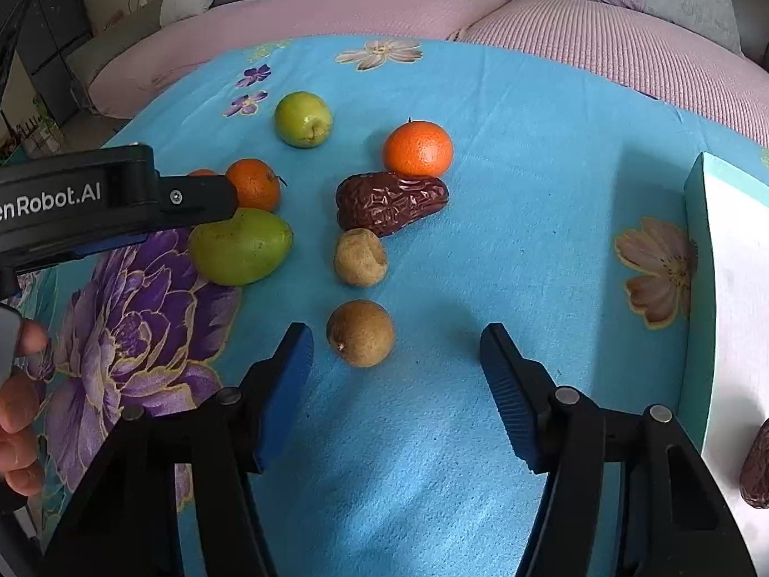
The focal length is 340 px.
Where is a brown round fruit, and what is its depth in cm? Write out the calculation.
Location: (361, 334)
Edge pixels: (339, 306), (384, 359)
Apparent span = √((384 − 339)² + (359 − 306)²) = 70 px
Real span ≈ 2.5 cm
Distance from the camera = focal length × real span ÷ apparent span = 340 × 2.5 ÷ 70 = 12.1 cm
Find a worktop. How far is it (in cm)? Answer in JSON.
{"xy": [535, 193], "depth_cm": 17.0}
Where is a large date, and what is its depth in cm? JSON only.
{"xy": [390, 203], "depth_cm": 15.4}
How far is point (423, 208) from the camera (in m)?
0.163
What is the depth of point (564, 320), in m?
0.125
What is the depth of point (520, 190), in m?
0.173
